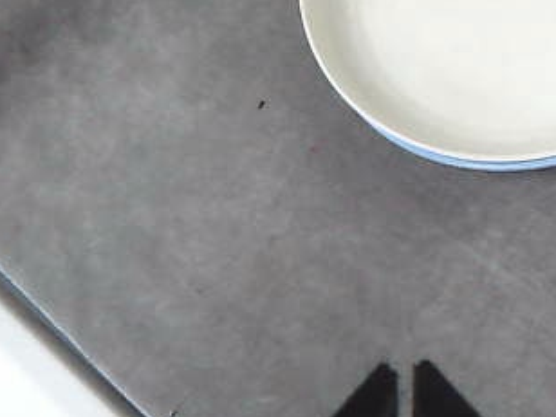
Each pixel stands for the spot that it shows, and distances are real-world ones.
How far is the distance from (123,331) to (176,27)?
17.0cm

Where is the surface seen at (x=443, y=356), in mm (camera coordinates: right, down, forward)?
(68, 61, 331)

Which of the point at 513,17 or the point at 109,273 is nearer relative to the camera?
the point at 513,17

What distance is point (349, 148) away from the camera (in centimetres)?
38.8

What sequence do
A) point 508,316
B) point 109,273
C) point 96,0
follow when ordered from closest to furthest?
point 508,316, point 109,273, point 96,0

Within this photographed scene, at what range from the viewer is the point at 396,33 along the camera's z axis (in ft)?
1.263

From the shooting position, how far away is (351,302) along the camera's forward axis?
0.361m

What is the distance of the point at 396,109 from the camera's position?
362 millimetres

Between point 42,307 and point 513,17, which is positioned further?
point 42,307

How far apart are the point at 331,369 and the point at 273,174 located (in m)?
0.103

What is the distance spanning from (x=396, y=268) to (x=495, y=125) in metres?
0.076

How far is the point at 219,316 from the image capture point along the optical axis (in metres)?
0.392

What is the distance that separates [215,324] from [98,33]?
203 mm

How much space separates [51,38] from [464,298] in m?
0.311

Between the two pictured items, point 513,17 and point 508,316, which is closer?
point 508,316

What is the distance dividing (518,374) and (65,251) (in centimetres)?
25.2

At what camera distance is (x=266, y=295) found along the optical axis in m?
0.383

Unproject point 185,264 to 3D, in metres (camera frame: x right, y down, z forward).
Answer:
(-0.045, 0.027, 0.412)

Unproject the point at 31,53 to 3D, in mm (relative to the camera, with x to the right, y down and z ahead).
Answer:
(-146, -94, 518)

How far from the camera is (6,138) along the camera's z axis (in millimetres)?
504

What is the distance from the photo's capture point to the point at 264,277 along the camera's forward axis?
38.7 cm

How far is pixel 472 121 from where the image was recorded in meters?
0.349

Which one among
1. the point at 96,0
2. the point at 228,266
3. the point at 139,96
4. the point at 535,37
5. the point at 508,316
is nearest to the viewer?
the point at 508,316
